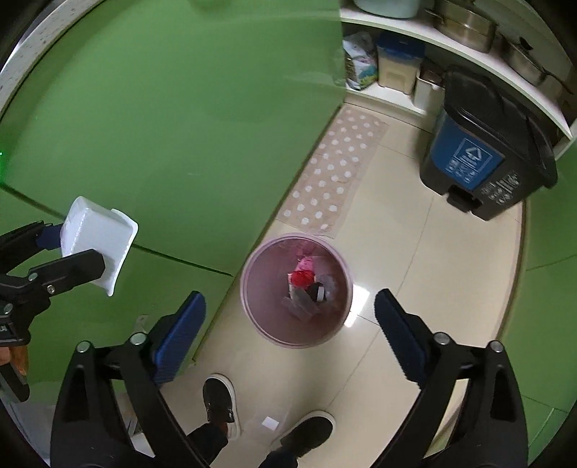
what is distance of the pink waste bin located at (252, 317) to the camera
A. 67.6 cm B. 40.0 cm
B

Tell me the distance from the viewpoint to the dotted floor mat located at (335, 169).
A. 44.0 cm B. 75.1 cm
B

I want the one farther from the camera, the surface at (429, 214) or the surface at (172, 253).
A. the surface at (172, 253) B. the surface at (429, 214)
B

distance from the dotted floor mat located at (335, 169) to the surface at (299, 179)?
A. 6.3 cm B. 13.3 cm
B

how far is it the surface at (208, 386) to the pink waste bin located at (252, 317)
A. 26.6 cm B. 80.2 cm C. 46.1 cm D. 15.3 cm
C

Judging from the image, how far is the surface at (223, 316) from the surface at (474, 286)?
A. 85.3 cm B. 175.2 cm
A

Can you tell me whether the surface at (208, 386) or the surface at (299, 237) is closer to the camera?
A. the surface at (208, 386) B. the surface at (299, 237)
B

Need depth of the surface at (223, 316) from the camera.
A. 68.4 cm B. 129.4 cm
A

